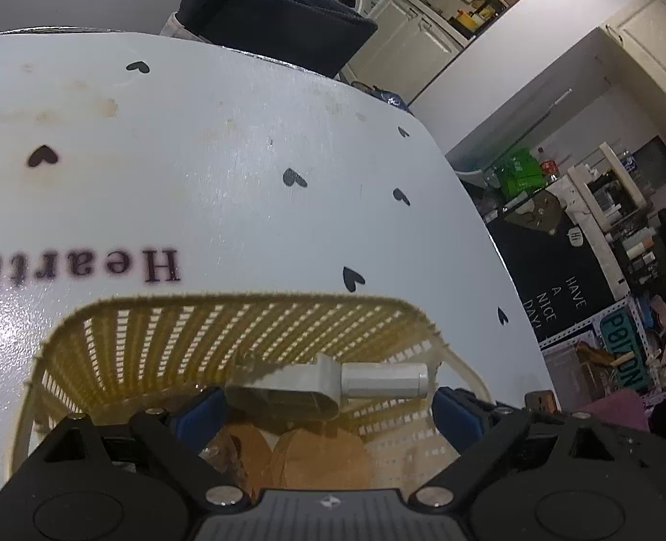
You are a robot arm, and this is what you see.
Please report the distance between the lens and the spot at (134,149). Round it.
About 25 centimetres.
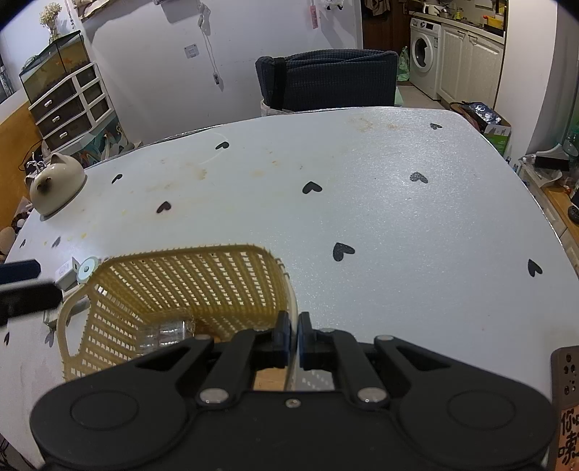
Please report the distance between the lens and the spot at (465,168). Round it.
About 36 centimetres.
